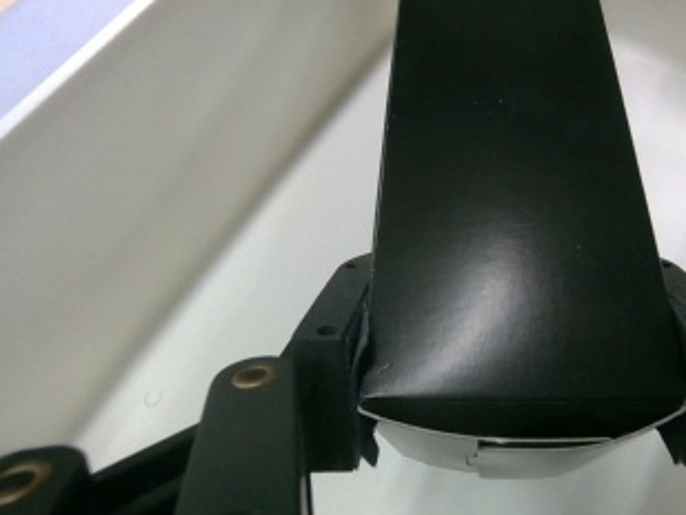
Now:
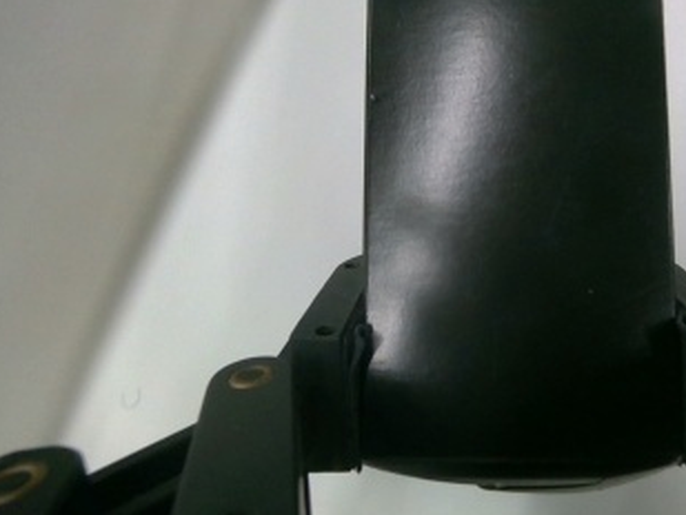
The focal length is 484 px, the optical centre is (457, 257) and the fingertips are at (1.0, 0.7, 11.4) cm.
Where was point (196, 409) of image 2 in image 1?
[200, 408]
